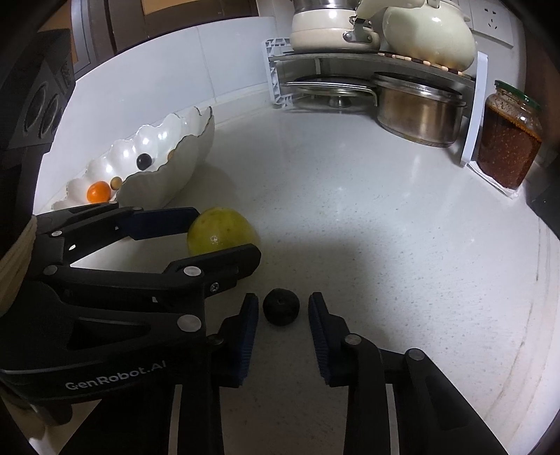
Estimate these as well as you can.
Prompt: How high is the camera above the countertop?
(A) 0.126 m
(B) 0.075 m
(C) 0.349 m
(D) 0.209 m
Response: A

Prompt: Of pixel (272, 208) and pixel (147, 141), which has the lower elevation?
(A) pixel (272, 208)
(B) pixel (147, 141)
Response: A

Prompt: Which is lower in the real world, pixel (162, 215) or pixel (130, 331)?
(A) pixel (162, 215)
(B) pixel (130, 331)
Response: A

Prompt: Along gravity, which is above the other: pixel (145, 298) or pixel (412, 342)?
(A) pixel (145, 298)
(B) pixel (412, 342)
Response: A

